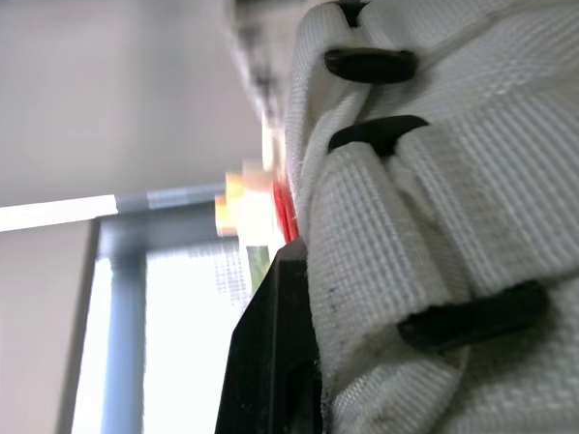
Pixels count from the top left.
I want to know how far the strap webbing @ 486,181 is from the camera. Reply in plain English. In camera coordinates, the strap webbing @ 486,181 has a depth of 5.4 centimetres.
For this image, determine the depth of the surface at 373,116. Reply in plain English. The distance from the camera to the surface at 373,116 is 7.3 centimetres.
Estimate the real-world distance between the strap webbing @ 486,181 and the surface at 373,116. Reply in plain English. The vector from the strap webbing @ 486,181 to the surface at 373,116 has a length of 2.7 centimetres.
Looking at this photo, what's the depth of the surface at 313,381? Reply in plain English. In this image, the depth of the surface at 313,381 is roughly 5.8 centimetres.
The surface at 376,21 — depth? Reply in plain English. From the viewpoint of this photo, the surface at 376,21 is 7.7 centimetres away.
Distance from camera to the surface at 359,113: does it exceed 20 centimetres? no
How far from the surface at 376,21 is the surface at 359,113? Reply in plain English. The vector from the surface at 359,113 to the surface at 376,21 has a length of 2.0 centimetres.
